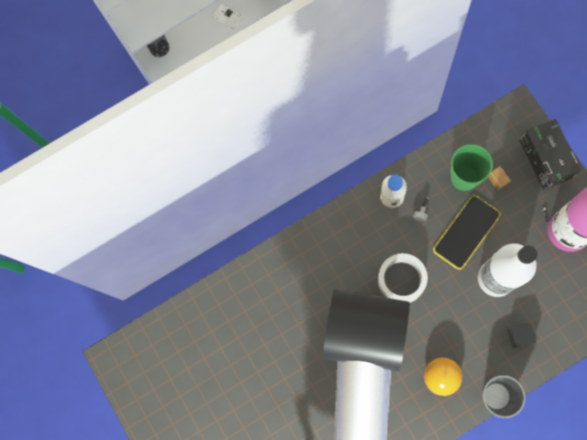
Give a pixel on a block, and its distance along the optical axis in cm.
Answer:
(499, 178), 165.5 cm

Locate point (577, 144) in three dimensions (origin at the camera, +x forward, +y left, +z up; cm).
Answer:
(240.8, -85.3, 22.7)

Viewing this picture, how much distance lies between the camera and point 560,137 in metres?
1.617

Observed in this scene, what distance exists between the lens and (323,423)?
160.3 centimetres

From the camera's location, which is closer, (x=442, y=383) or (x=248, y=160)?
(x=442, y=383)

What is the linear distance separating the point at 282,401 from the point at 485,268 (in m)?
0.484

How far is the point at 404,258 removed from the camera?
161.1 cm

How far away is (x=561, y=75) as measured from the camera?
96.68 inches

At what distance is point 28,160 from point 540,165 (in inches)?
38.73

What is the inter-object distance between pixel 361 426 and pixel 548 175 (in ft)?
2.344

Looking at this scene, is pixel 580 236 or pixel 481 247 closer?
pixel 580 236

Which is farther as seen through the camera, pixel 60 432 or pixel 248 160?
pixel 60 432

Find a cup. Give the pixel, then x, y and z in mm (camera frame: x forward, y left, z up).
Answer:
(503, 396), at (1585, -416, -349)

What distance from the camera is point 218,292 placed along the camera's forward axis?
1.672 meters

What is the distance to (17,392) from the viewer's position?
2375 mm

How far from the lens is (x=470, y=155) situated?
1634 mm

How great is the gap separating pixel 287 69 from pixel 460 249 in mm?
510

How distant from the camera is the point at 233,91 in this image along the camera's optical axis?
1.490 m

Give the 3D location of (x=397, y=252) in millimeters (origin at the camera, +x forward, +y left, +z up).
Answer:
(1662, -216, -68)
